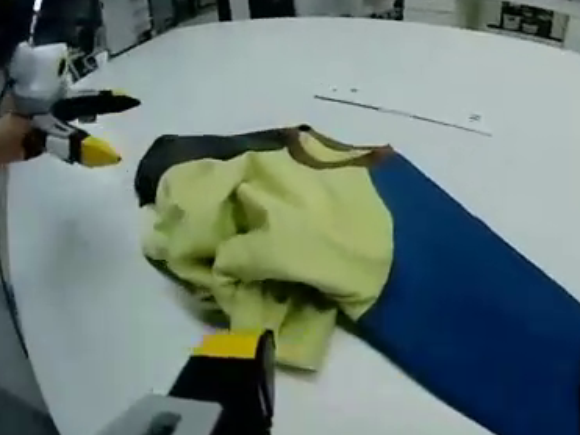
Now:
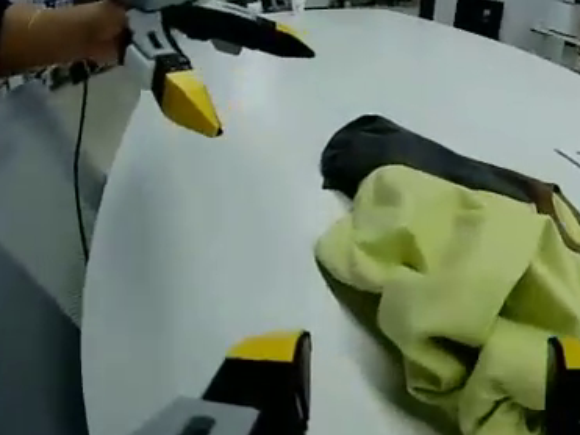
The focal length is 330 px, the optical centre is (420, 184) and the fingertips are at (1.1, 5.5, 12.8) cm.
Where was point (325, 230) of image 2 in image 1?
[145, 234]
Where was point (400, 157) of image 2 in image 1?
[175, 158]
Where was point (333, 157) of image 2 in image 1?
[138, 181]
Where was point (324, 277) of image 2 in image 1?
[151, 265]
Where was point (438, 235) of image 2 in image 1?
[198, 202]
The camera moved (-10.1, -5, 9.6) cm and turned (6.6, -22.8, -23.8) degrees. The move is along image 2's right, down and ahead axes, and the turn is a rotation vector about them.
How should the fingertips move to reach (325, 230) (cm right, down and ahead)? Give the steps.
In image 1: (145, 234)
Lens distortion: too large to triangulate
Estimated depth: about 25.8 cm
Right of the camera: about -7.7 cm
Down from the camera: about 3.8 cm
From the fingertips = (right, down, depth) - fingertips = (-7.7, 3.8, 25.8) - (1.1, 5.5, 12.8) = (-8.8, -1.7, 13.0) cm
Between the fingers? no
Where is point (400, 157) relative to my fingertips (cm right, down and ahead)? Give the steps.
In image 1: (175, 158)
Lens distortion: too large to triangulate
Estimated depth: about 31.6 cm
Right of the camera = (x - centre x) * depth / focal length = (400 - 420) * 31.6 / 330 = -1.9 cm
Down from the camera = (y - centre y) * depth / focal length = (157 - 184) * 31.6 / 330 = -2.6 cm
From the fingertips = (right, down, depth) - fingertips = (-1.9, -2.6, 31.6) - (1.1, 5.5, 12.8) = (-3.0, -8.1, 18.8) cm
Between the fingers? no
